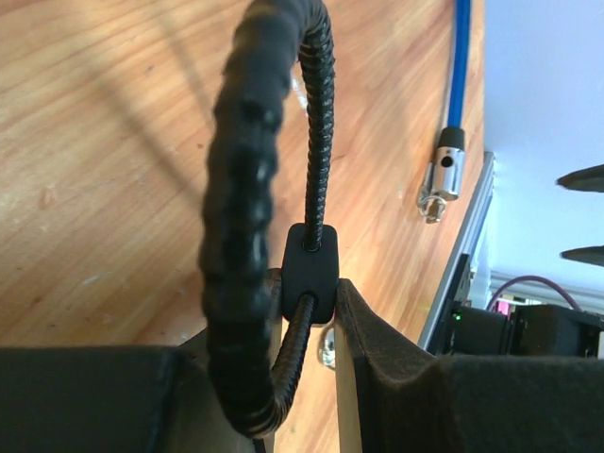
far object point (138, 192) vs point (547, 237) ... Point (547, 237).
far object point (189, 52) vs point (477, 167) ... Point (477, 167).
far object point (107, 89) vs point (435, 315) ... Point (435, 315).
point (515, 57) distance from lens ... 0.539 meters.
